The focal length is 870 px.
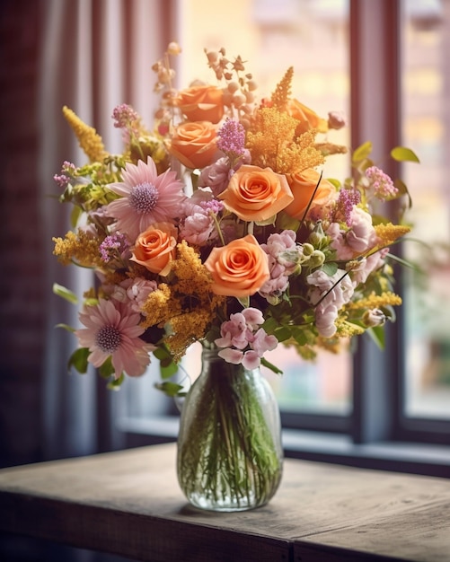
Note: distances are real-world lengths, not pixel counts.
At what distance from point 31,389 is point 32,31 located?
103cm

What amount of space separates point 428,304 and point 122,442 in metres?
0.95

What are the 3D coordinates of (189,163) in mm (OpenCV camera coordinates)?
(-55, -178, 1322)

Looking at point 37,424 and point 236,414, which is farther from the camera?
point 37,424

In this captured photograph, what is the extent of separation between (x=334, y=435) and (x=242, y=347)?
1.18 m

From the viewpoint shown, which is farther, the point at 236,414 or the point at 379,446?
the point at 379,446

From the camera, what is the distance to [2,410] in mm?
2531

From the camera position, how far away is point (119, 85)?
2496 millimetres

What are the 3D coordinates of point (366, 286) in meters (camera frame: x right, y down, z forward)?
(0.23, 0.01, 1.43)

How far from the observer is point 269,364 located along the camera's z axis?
4.59 feet

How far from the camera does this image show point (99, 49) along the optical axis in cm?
243

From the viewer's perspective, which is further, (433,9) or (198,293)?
(433,9)

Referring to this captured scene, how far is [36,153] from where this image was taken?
2.48 meters

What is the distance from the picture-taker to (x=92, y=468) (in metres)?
1.80

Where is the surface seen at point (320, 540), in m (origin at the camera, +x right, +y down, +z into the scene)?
(0.13, 0.35, 1.18)

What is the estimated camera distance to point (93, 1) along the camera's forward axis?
8.00 ft

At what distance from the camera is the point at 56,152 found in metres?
2.41

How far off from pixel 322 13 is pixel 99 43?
63cm

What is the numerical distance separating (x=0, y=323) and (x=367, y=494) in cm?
140

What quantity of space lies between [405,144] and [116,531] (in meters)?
1.30

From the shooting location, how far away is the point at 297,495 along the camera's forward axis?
1532 mm
